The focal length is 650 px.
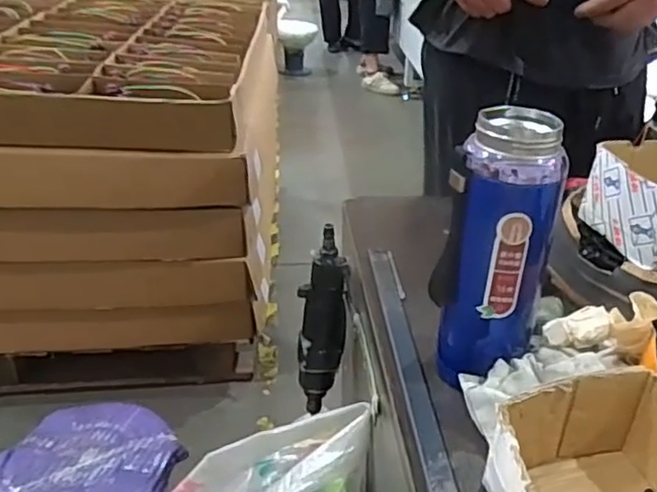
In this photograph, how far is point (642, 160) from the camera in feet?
2.208

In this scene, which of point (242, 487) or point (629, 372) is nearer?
point (629, 372)

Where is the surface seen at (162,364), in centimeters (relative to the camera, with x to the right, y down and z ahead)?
(-35.8, 26.3, 149.2)

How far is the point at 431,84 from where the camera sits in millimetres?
1011

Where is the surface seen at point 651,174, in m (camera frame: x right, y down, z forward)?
(0.357, -0.080, 0.674)

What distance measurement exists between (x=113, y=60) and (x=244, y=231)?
44.4 centimetres

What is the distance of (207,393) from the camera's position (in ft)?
4.824

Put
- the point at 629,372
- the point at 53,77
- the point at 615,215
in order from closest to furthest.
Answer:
1. the point at 629,372
2. the point at 615,215
3. the point at 53,77

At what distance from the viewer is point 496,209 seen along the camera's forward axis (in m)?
0.465

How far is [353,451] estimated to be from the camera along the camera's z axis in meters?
0.636

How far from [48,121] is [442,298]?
1.001 m

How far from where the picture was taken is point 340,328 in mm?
744

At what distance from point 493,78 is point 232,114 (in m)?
0.536

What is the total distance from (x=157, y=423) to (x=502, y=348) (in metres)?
0.663

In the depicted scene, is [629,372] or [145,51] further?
[145,51]

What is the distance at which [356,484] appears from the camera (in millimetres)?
650

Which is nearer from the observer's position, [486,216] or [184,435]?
[486,216]

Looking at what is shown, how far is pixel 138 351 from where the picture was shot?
1470mm

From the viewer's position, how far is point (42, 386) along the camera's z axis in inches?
60.05

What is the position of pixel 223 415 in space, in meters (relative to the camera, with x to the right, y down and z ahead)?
(-0.211, 0.351, 1.374)

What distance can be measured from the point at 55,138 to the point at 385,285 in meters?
0.882

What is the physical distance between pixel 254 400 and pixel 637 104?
3.173ft

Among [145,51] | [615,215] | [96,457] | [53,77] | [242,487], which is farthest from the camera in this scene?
[145,51]
